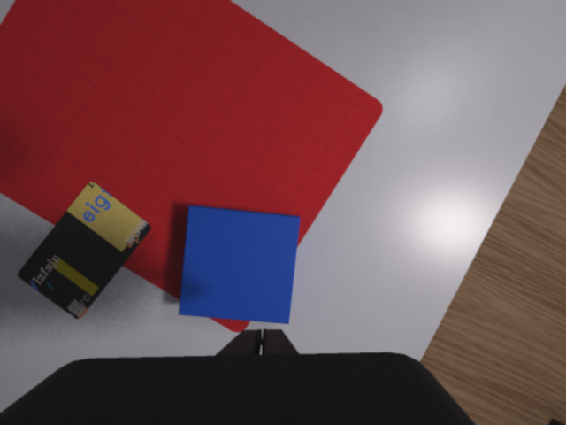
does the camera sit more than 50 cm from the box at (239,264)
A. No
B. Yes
A
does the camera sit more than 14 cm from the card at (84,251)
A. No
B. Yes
B
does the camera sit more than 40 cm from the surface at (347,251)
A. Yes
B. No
B
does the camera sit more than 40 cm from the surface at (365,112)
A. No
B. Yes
A
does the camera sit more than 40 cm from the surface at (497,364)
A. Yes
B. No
A
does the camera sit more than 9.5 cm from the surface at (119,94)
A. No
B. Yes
B
